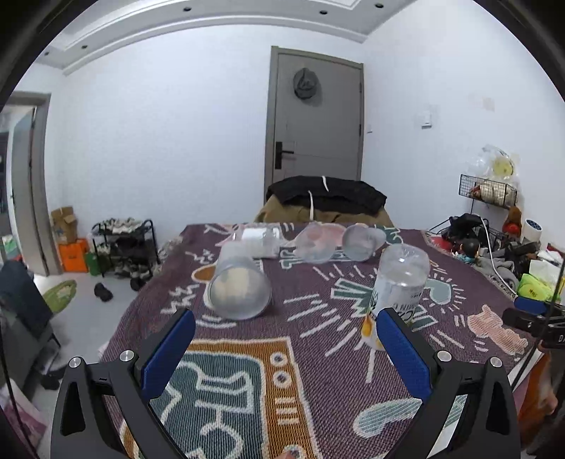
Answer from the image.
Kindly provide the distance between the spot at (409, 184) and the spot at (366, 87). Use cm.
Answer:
I'd say 110 cm.
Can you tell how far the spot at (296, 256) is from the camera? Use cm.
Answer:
I'd estimate 51 cm.
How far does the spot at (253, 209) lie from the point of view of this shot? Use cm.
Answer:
Roughly 186 cm from the viewpoint.
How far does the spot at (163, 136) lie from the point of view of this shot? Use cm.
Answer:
It's about 148 cm away.
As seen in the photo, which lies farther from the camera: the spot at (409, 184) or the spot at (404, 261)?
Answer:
That's the spot at (409, 184).
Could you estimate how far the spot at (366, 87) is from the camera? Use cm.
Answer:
Somewhere near 153 cm.
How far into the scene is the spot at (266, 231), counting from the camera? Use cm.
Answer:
It's about 48 cm away.
